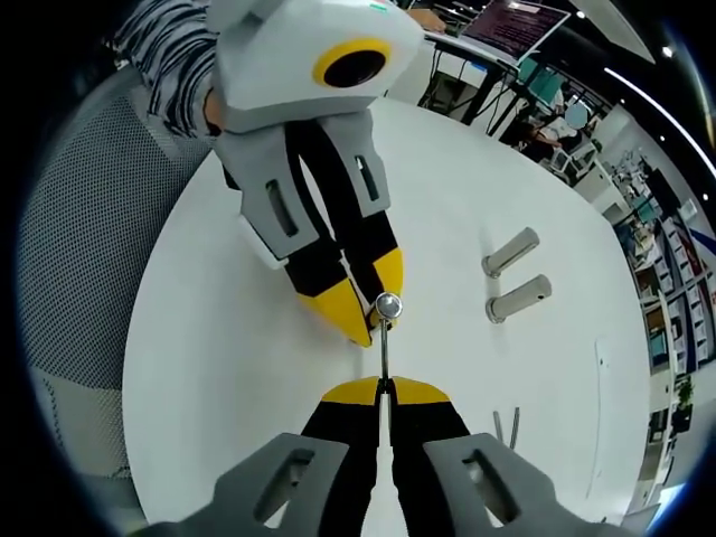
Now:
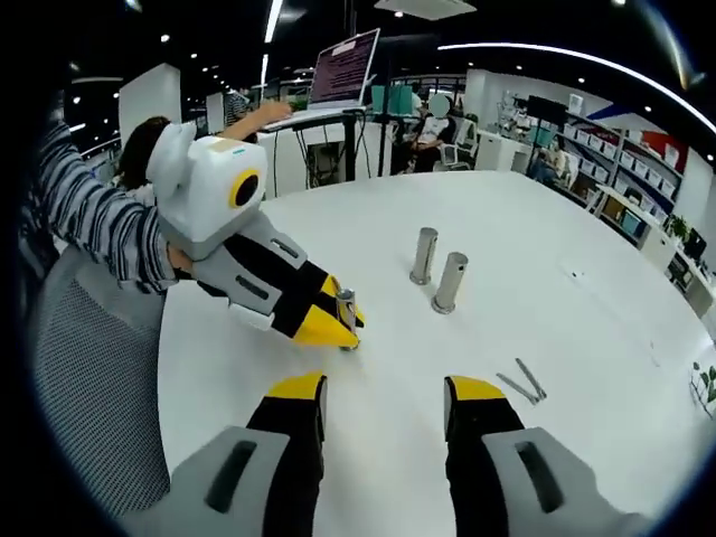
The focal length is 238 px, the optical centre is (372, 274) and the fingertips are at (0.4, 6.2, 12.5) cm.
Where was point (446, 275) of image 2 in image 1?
[520, 291]
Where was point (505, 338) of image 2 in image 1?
[520, 383]
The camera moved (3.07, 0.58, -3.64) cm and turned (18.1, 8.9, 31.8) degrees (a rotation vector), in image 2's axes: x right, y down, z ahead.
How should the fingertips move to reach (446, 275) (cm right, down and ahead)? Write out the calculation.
Same point in image 1: (520, 291)
Lens distortion: too large to triangulate
Estimated depth ≈ 22.0 cm
Right of the camera ≈ 7.1 cm
Down from the camera ≈ 0.1 cm
From the fingertips = (right, down, depth) - fingertips = (7.1, 0.1, 22.0) - (0.4, 6.2, 12.5) = (6.7, -6.1, 9.5) cm
Between the fingers? no
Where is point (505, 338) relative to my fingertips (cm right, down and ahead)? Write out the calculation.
Same point in image 1: (520, 383)
Lens distortion: too large to triangulate
Estimated depth ≈ 21.3 cm
Right of the camera ≈ 13.8 cm
Down from the camera ≈ 6.7 cm
From the fingertips = (right, down, depth) - fingertips = (13.8, 6.7, 21.3) - (0.4, 6.2, 12.5) = (13.4, 0.5, 8.8) cm
Between the fingers? no
